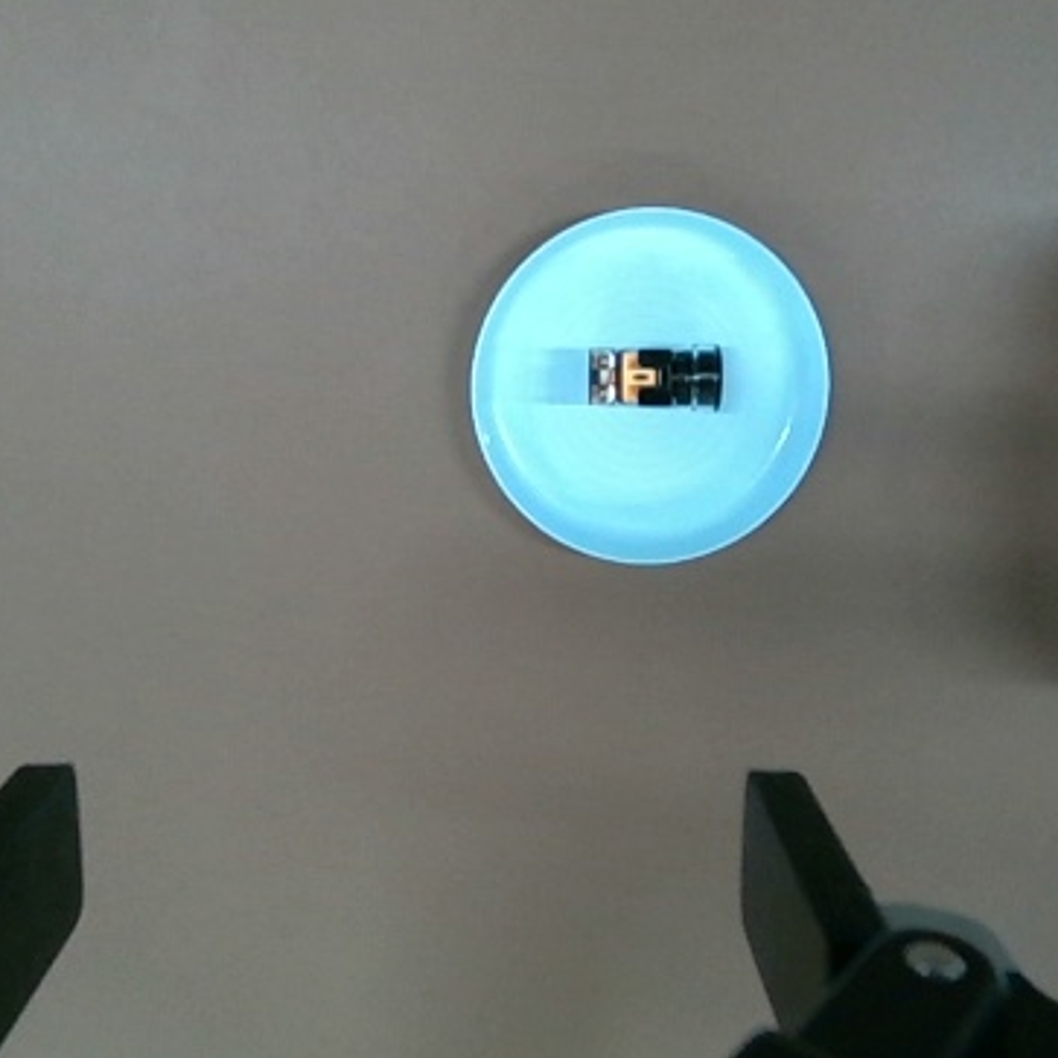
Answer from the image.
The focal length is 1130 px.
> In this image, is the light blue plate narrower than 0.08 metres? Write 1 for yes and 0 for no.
0
